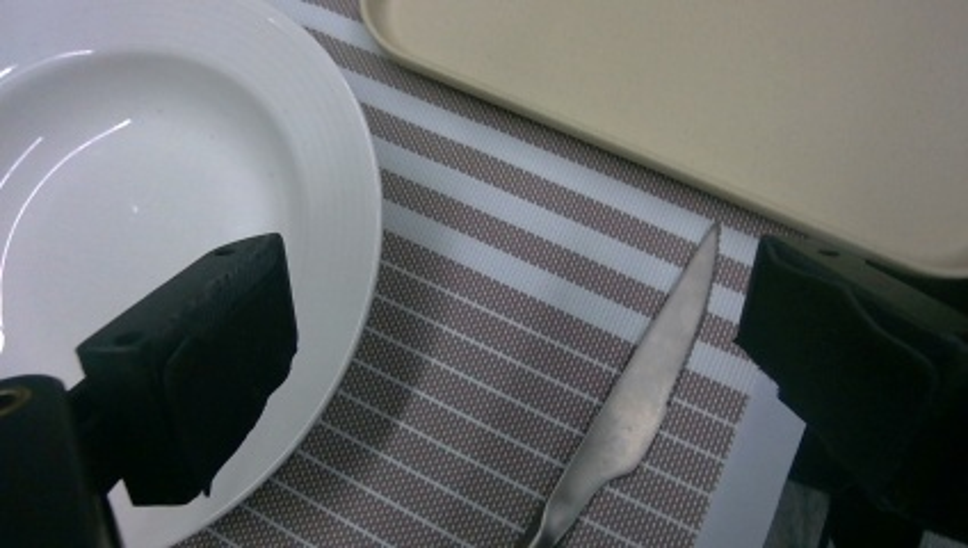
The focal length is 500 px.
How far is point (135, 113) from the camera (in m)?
0.202
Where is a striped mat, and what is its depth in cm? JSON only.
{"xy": [480, 332], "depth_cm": 18.6}
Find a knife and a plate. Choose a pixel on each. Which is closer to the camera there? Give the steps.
Knife: pixel (638, 400), depth ≈ 17.7 cm
Plate: pixel (172, 206), depth ≈ 19.7 cm
Compare the depths: 17.7 < 19.7
Closer: knife
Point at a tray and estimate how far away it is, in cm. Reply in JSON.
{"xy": [706, 103], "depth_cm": 19.8}
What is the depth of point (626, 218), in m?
0.192
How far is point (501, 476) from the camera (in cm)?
17.4
